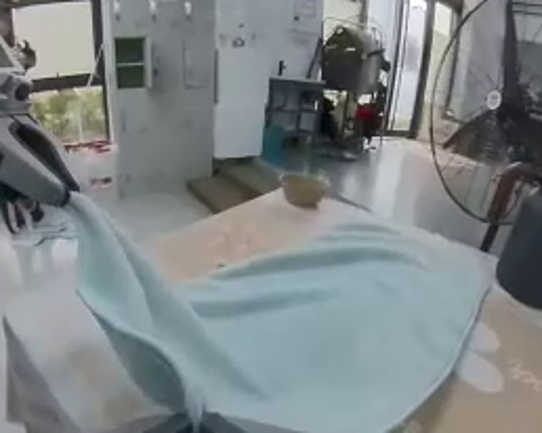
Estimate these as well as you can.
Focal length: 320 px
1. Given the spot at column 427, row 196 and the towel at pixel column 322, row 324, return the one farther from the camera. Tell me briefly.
The more distant is the spot at column 427, row 196.
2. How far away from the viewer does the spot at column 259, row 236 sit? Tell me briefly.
I'd estimate 0.57 meters.
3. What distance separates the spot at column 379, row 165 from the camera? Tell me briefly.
Maybe 3.63 meters.
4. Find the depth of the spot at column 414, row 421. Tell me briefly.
It's roughly 0.26 meters from the lens.
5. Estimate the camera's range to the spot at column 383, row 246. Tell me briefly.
The camera is 0.59 meters from the spot at column 383, row 246.
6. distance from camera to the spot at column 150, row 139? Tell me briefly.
Roughly 2.71 meters from the viewpoint.
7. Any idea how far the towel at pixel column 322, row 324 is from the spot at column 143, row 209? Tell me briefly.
Best guess: 2.42 meters.
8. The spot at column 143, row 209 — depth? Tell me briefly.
The spot at column 143, row 209 sits about 2.51 meters away.
